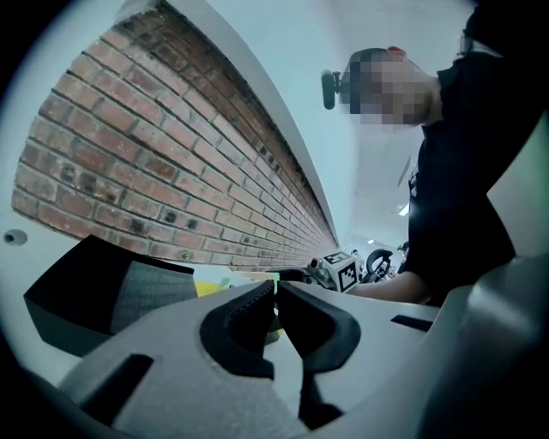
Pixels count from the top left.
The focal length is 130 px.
- the brick wall at (x=171, y=154) depth from viewpoint: 289 millimeters
- the spot at (x=208, y=256) distance from viewpoint: 481 millimeters
- the spot at (x=206, y=128) z-depth: 337 millimeters
- 3D dist the spot at (x=202, y=111) to the spot at (x=274, y=218): 622 millimeters
- farther item, the spot at (x=330, y=188) vs the spot at (x=274, y=218): the spot at (x=330, y=188)
- nearer item, the spot at (x=202, y=111) vs the spot at (x=291, y=254): the spot at (x=202, y=111)
- estimated depth of the spot at (x=326, y=270): 246 millimeters
